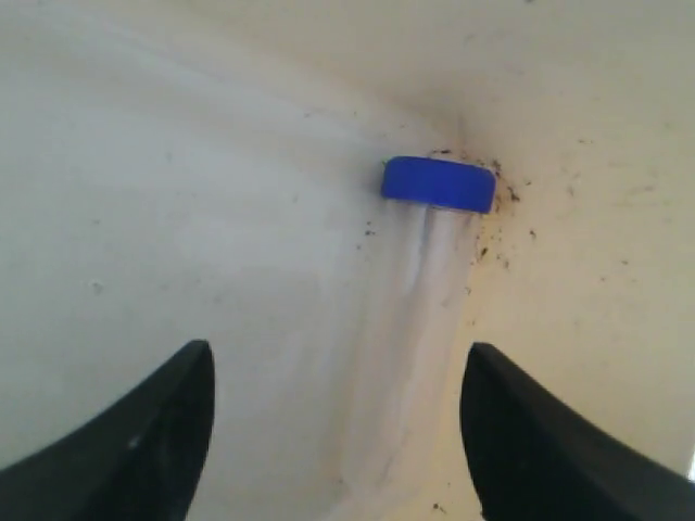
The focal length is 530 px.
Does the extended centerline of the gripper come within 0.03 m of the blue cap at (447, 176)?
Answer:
Nope.
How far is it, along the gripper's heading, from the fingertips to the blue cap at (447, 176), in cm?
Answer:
I'd say 4 cm.
